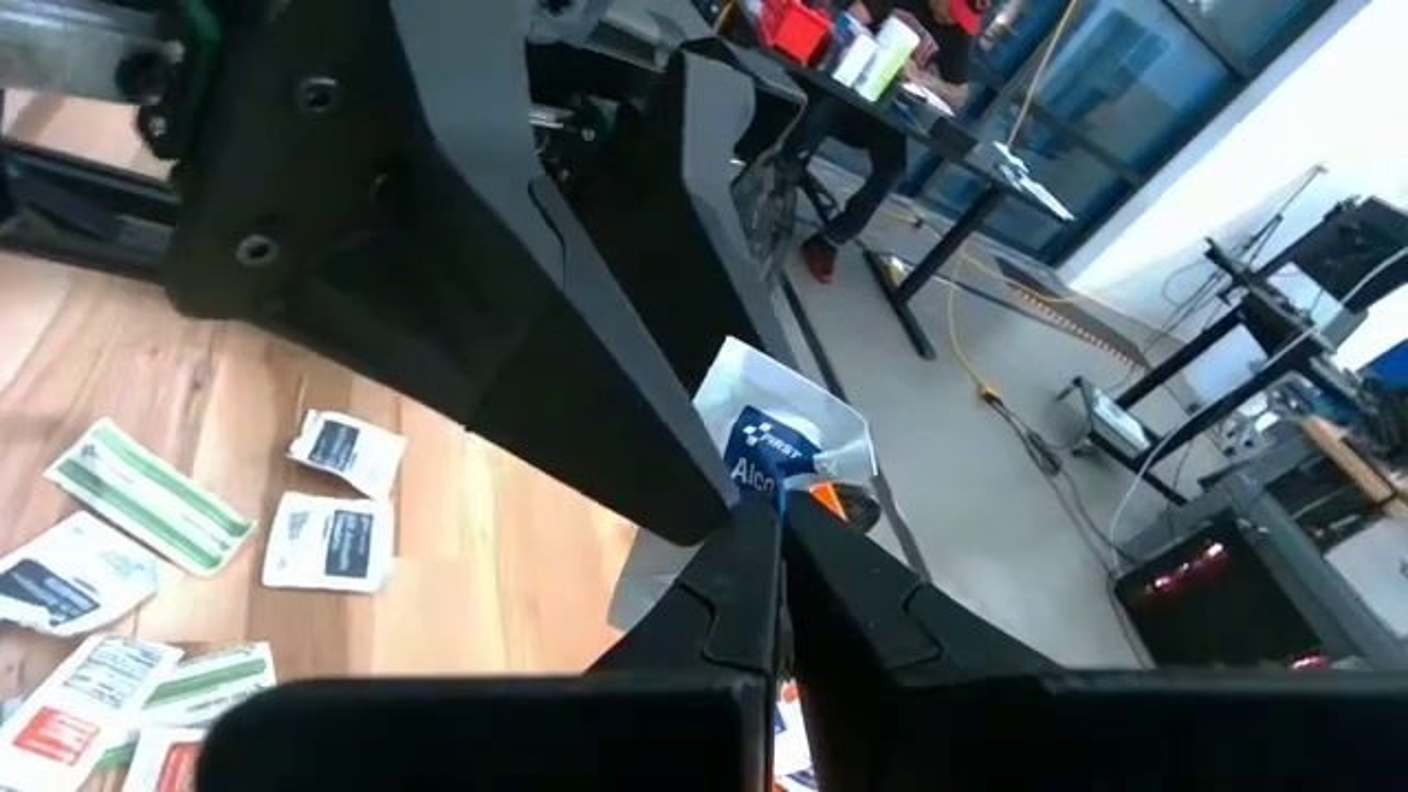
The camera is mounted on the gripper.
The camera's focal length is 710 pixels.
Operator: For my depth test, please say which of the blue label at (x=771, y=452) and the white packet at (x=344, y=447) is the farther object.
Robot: Of the blue label at (x=771, y=452) and the white packet at (x=344, y=447), the more distant from the viewpoint is the white packet.
